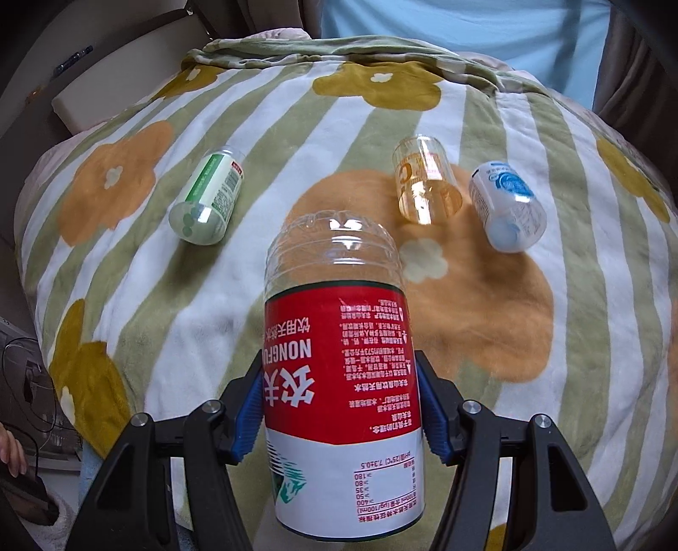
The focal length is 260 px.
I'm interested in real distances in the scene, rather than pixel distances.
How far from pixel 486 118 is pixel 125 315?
0.557 metres

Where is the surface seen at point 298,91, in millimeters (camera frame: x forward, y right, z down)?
(368, -70, -347)

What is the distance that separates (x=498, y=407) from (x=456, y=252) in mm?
135

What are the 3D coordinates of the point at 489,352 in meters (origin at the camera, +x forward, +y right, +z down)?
(0.170, 0.115, 0.051)

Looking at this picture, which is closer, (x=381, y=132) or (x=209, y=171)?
(x=209, y=171)

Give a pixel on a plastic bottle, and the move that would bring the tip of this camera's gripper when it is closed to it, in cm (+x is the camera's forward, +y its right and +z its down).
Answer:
[339,372], offset (-5.9, -0.1, -1.2)

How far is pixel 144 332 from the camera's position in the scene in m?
0.201

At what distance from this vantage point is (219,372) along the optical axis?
7.26 inches

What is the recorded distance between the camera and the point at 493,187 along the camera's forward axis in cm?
17.8

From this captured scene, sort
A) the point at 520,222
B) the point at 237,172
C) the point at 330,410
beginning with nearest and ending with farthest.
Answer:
the point at 330,410 → the point at 520,222 → the point at 237,172

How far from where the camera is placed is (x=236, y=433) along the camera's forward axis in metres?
0.064

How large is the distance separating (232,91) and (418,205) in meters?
0.473

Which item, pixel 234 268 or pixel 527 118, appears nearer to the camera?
pixel 234 268

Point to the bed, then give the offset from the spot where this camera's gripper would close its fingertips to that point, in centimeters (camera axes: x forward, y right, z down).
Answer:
[487,296], offset (6.1, 12.3, -2.7)

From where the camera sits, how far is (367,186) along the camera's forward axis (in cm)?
25.6

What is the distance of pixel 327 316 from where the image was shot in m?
0.077

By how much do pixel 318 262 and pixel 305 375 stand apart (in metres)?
0.036

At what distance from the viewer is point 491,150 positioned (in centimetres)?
27.3

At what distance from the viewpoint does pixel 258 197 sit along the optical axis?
0.263 m
